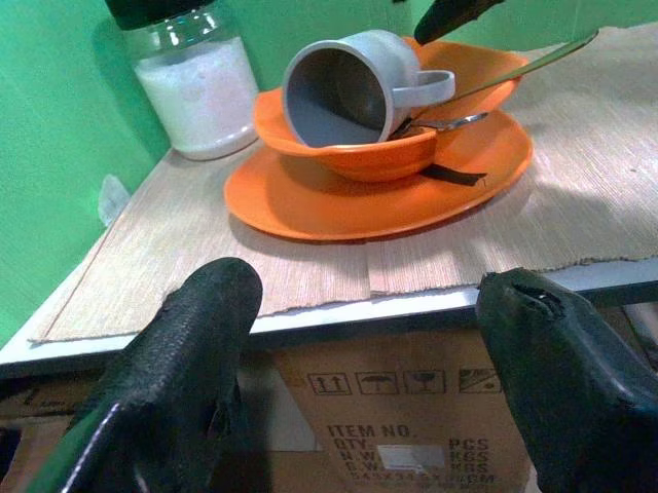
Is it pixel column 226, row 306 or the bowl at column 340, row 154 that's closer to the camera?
pixel column 226, row 306
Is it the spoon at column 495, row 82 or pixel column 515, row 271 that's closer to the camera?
pixel column 515, row 271
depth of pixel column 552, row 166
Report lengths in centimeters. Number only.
28.3
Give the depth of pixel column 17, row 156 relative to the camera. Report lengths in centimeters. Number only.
29.9
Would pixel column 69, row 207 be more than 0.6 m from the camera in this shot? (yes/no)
no
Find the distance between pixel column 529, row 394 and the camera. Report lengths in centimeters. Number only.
7.7
